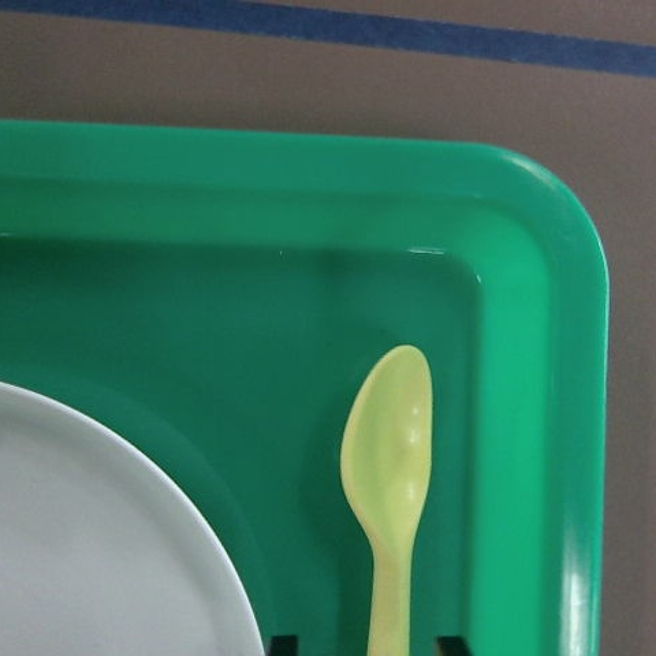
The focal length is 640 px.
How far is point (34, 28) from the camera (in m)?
0.189
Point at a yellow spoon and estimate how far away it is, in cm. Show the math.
Pixel: (387, 433)
Opposite edges: (347, 499), (424, 501)
Size in pixels = √((424 − 347)² + (501 − 499)²) = 77 px
True size ≈ 2.2 cm
Depth = focal length × true size / size in pixels = 640 × 2.2 / 77 = 18.3 cm
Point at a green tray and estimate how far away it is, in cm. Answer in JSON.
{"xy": [202, 287], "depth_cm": 18.8}
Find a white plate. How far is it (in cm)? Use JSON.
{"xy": [59, 545], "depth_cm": 17.8}
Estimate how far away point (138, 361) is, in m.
0.187
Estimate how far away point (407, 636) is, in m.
0.183
